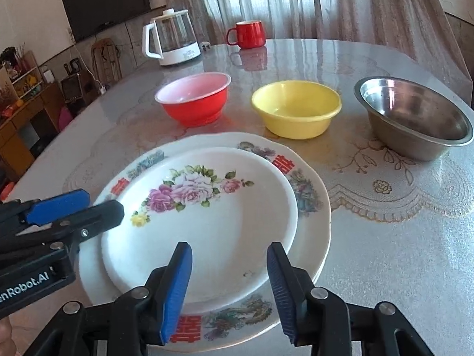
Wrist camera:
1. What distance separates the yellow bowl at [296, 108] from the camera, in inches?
12.5 inches.
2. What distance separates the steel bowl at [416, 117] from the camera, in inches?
9.6 inches.
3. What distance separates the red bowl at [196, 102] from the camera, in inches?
11.5 inches.
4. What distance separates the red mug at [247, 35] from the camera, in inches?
24.1 inches.
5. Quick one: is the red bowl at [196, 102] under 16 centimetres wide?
Yes.
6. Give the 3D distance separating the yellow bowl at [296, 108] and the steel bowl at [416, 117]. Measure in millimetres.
182 millimetres.
